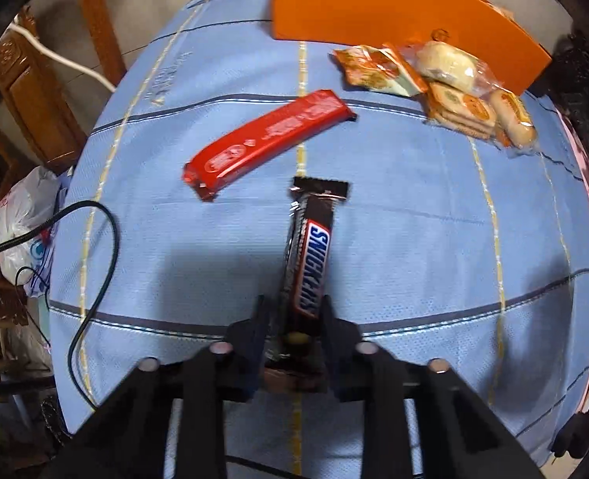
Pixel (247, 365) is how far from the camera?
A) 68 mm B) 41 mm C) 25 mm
A
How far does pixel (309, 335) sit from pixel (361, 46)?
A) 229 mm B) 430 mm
A
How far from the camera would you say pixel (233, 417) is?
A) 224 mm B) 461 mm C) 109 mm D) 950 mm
C
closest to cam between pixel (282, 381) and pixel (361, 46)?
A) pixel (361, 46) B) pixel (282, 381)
B
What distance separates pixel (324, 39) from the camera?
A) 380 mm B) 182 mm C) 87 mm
B
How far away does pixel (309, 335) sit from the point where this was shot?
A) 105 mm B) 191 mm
A
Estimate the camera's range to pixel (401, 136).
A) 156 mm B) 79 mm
A
